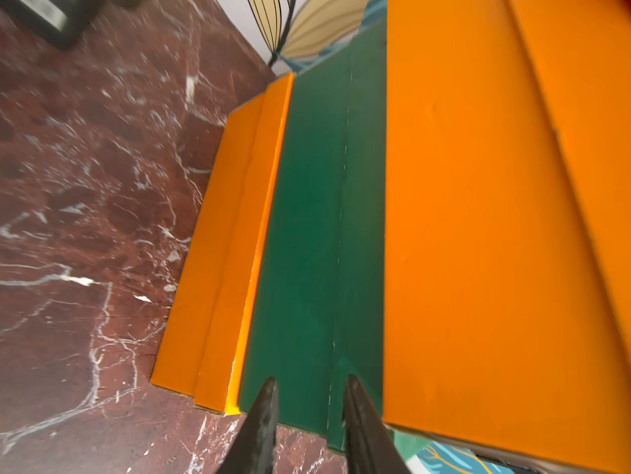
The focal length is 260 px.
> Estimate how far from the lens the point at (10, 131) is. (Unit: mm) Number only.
195
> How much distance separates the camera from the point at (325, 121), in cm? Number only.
25.0
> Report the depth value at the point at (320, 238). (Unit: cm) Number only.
20.0
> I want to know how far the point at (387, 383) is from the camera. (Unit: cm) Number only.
12.4
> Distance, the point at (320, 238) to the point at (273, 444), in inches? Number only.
5.2
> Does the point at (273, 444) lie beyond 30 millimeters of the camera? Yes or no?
Yes.
